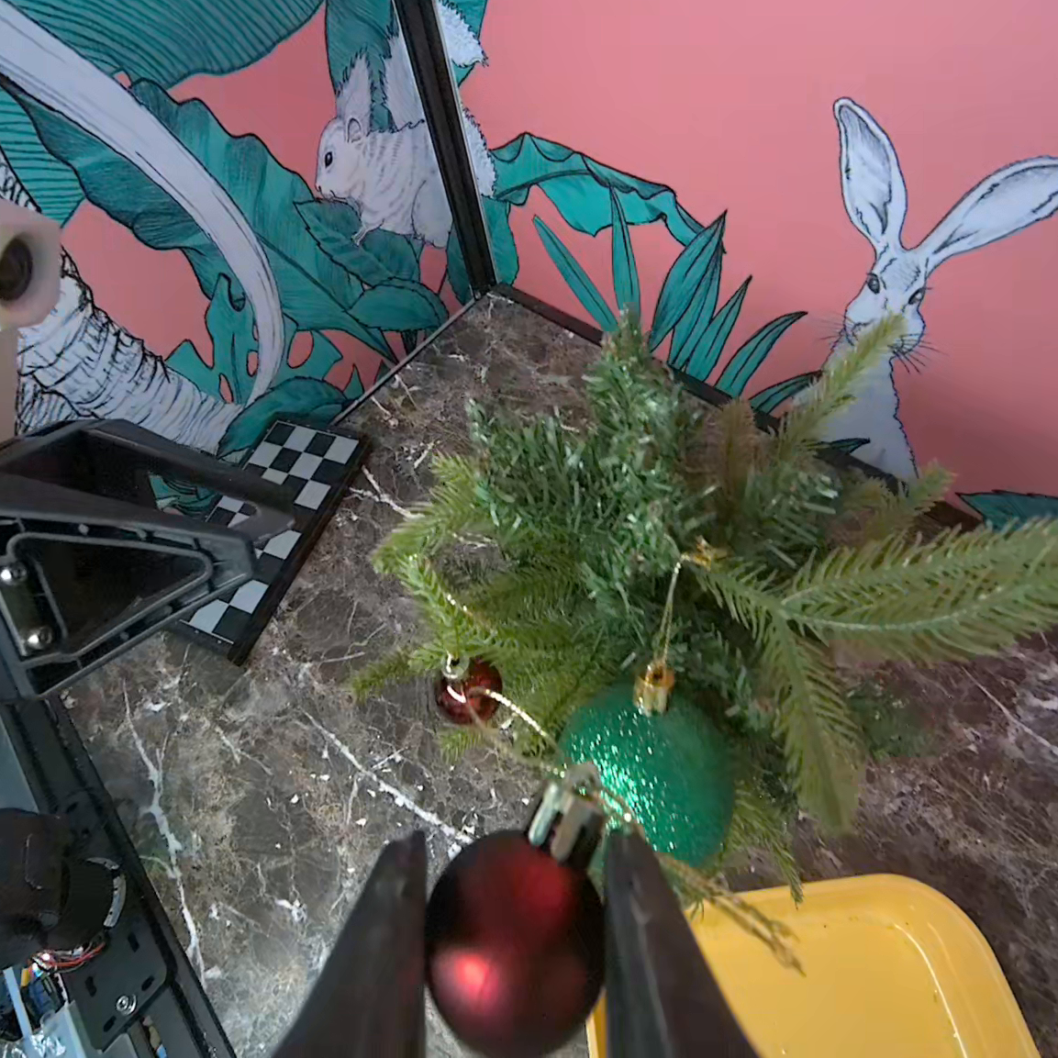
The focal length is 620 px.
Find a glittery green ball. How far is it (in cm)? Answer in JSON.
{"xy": [656, 785], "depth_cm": 17.8}
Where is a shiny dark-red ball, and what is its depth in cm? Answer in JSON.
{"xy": [514, 944], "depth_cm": 8.1}
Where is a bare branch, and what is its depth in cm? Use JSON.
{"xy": [968, 582], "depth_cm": 18.1}
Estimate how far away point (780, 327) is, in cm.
61.1
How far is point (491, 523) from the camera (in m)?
0.227
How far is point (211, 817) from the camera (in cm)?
56.4
